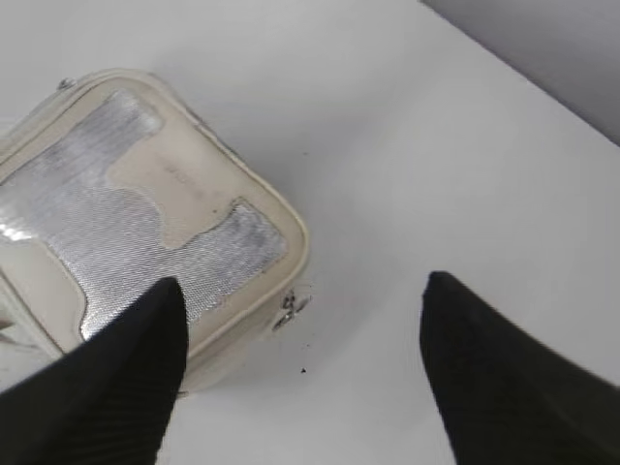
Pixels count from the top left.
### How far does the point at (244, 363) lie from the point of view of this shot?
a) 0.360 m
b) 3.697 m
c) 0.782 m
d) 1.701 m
a

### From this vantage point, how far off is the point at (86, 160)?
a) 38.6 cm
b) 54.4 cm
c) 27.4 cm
c

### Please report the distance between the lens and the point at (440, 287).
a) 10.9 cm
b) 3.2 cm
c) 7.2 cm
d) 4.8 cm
a

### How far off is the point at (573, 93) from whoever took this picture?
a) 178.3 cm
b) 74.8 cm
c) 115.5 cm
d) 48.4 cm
d

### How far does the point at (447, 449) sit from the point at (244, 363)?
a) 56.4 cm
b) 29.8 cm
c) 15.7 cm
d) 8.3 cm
c

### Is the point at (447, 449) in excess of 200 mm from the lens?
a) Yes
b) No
a

